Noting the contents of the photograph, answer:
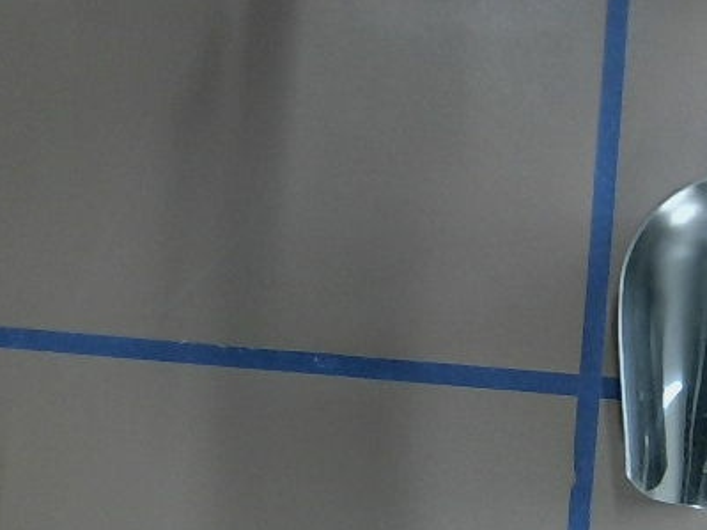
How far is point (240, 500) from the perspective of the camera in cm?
38.3

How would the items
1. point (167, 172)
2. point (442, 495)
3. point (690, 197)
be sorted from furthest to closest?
point (167, 172) > point (442, 495) > point (690, 197)

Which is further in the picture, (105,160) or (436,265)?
(105,160)

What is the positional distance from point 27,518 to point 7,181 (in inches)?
6.28

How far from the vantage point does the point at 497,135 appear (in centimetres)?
38.1

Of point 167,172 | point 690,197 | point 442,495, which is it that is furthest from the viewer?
point 167,172

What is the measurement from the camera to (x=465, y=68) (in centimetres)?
38.5

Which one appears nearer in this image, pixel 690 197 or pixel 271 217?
pixel 690 197

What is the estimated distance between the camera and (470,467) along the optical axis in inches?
14.55

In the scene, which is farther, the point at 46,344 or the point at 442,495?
the point at 46,344

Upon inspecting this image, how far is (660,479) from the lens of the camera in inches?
13.54

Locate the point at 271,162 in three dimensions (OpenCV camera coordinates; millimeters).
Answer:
(-38, -48, 395)

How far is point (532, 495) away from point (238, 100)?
23.0 centimetres

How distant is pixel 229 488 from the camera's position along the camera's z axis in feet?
1.262

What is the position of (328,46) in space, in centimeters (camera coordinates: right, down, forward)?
(-1.1, -10.3, 39.6)

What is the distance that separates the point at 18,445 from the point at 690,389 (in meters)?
0.309

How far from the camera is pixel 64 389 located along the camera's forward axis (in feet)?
1.311

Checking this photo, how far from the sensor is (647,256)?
0.332 meters

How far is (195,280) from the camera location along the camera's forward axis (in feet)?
1.296

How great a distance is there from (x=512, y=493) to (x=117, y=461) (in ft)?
0.606

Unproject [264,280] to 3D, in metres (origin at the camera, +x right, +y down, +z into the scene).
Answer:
(-0.041, 0.008, 0.390)

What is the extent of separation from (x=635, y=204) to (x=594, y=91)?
56 millimetres

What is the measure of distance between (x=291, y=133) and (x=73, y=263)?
0.120 meters
